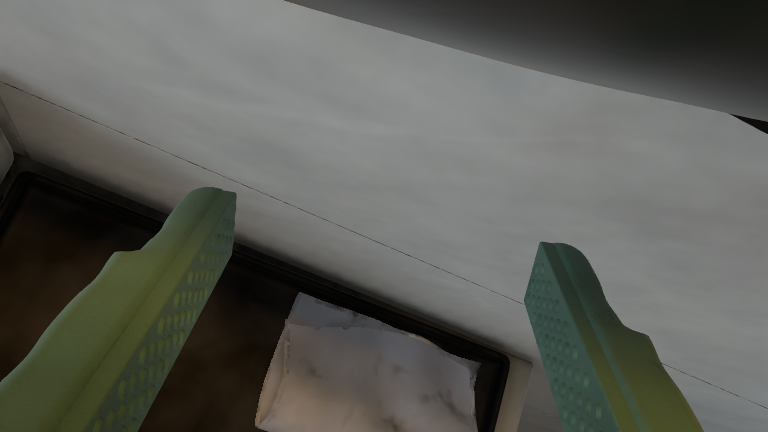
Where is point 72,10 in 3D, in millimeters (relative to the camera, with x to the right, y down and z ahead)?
(-100, -66, 224)

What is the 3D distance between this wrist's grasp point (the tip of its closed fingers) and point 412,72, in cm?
5.4

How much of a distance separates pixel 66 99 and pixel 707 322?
293 mm

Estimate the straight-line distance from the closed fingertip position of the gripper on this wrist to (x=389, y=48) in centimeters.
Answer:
5.5

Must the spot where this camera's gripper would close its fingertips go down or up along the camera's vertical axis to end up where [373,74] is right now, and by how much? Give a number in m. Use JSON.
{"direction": "up", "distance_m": 0.048}

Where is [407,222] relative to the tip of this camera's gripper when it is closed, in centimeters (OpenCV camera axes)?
(1.0, -0.5, 13.8)

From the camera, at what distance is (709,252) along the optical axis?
0.24 metres

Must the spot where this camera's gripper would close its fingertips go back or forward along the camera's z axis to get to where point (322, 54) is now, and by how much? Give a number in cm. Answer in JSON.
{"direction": "forward", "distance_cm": 3.1}

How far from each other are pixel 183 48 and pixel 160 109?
2.38 inches

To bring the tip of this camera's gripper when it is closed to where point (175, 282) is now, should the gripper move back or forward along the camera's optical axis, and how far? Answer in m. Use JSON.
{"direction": "back", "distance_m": 0.046}

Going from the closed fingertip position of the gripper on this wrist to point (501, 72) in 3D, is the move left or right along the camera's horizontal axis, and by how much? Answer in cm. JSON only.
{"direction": "right", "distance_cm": 3.0}

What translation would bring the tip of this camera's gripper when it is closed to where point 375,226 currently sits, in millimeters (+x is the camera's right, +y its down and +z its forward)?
(-4, -3, 157)

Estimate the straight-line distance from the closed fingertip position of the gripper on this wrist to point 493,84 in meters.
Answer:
0.06

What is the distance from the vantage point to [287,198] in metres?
0.33

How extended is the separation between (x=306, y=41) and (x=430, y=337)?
0.29m

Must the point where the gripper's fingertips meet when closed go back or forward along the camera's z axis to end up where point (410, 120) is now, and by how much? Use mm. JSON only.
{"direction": "forward", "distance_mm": 51}

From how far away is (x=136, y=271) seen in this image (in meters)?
0.12

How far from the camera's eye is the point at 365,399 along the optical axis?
417 mm

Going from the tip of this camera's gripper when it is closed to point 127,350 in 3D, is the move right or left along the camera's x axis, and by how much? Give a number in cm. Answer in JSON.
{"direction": "left", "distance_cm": 3.8}

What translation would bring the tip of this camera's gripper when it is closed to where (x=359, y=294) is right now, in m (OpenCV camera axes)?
(-0.016, 0.043, 0.283)
